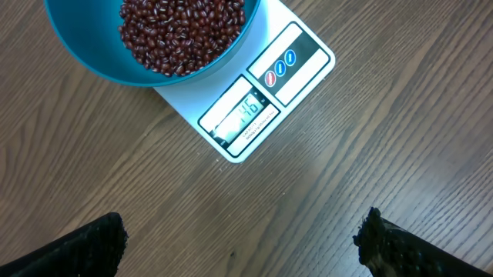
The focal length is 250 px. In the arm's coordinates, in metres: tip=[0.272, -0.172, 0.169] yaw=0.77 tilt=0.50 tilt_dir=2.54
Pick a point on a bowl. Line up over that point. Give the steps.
Bowl: pixel (92, 57)
Spot straight below the gripper: (263, 175)
Error right in the picture ≈ -0.133 m
Error up in the picture ≈ 0.100 m
Picture right, in the arm's axes = (cos(yaw), sin(yaw)) = (cos(0.77), sin(0.77)) = (0.718, 0.696)
Picture up, in the arm's axes = (-sin(yaw), cos(yaw)) = (-0.696, 0.718)
Move = error right × picture right + error up × picture up = -0.133 × (0.718, 0.696) + 0.100 × (-0.696, 0.718) = (-0.165, -0.021) m
New position = tip + move = (0.272, -0.172) + (-0.165, -0.021) = (0.107, -0.193) m
Length of the move = √((-0.165)² + (-0.021)²) = 0.166 m
Lined up to begin with (within 0.02 m)? 0.166 ≥ 0.02, so no
